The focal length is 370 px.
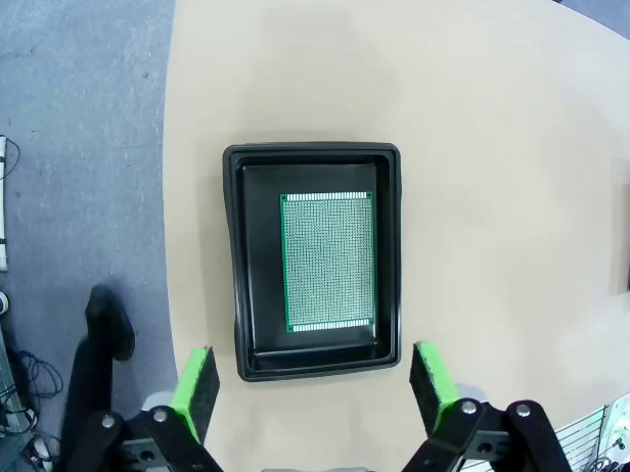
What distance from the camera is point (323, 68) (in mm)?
303

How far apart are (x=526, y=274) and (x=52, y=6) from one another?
168.7 centimetres

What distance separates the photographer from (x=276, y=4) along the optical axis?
290 millimetres

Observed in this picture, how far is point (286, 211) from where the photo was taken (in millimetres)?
306

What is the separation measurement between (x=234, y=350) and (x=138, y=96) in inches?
42.87

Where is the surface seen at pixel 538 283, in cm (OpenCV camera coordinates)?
(25.2, 5.3, 36.2)

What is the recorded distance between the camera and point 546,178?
353 millimetres

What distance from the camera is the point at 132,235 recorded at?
3.669 feet

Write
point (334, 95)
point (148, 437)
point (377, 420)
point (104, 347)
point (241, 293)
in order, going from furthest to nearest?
point (104, 347) > point (377, 420) > point (334, 95) > point (241, 293) > point (148, 437)

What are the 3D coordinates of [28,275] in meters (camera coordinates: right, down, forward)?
(-1.050, 0.143, 1.057)

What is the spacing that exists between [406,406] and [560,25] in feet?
1.646

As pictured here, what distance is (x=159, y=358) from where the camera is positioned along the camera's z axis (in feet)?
3.826

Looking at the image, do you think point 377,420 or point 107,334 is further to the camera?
point 107,334

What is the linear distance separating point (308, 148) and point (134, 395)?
50.50 inches

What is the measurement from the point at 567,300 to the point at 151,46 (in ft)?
4.369

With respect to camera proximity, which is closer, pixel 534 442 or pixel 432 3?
pixel 534 442

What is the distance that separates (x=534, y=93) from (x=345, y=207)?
261 millimetres

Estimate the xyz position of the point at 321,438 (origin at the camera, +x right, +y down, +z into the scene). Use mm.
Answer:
(7, 204, 333)

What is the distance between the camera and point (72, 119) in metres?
1.043

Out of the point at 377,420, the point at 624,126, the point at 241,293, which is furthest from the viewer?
the point at 624,126

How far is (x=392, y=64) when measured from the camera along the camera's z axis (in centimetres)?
31.3

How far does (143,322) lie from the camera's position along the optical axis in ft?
3.766
